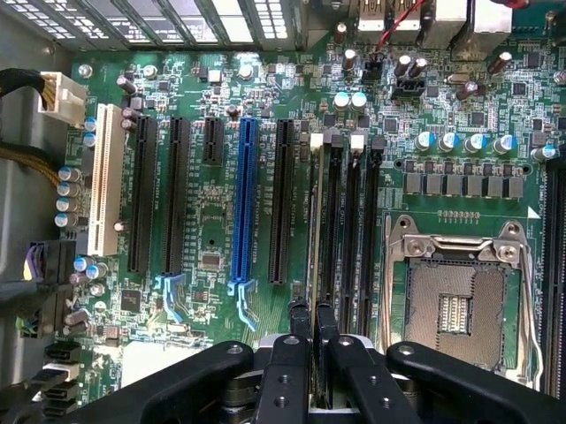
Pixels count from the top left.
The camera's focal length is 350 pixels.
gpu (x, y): not in this picture
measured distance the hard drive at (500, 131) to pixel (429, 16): not in the image
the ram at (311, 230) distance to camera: 191 mm
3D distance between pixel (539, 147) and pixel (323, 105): 117 mm
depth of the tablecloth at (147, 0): no tablecloth in this image
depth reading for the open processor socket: 184 mm
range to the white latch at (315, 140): 177 mm
